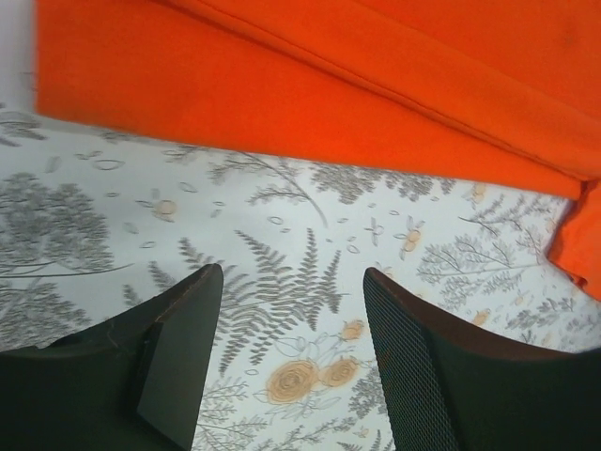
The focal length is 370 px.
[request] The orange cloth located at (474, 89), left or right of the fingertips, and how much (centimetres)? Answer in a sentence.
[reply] Relative to the jaws, the side-to-side position of the orange cloth located at (474, 89) is 10.4 cm to the right.
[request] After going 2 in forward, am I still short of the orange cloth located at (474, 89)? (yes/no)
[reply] Yes.
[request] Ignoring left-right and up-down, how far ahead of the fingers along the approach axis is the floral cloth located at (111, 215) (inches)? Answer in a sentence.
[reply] Along the tool axis, the floral cloth located at (111, 215) sits beyond the tool tip by 1.2 in.
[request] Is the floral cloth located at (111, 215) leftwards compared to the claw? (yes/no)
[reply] Yes.
